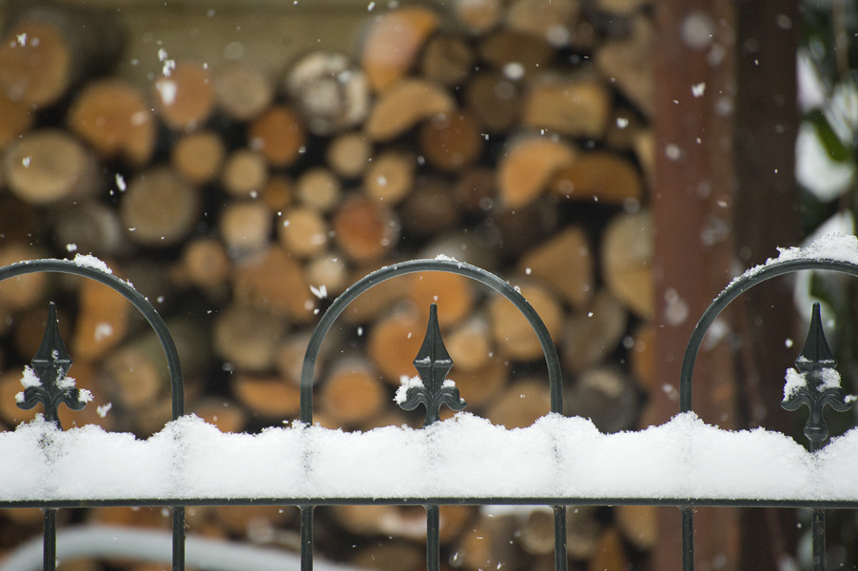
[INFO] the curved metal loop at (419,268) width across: 0.20 m
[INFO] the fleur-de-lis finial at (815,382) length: 0.12 m
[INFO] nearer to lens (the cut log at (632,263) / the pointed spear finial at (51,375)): The pointed spear finial
